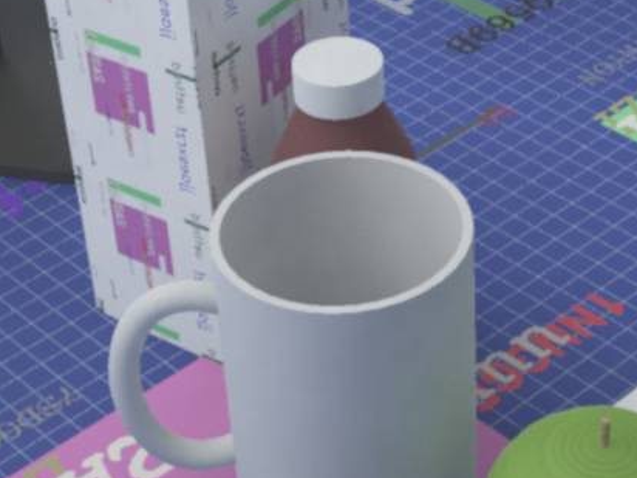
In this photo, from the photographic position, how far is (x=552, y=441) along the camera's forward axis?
565 millimetres

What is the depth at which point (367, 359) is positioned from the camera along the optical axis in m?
0.555

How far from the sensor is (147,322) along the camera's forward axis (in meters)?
0.583

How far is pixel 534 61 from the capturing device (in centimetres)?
85.0

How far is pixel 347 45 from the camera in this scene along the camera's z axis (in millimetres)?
629

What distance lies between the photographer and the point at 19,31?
2.884 ft
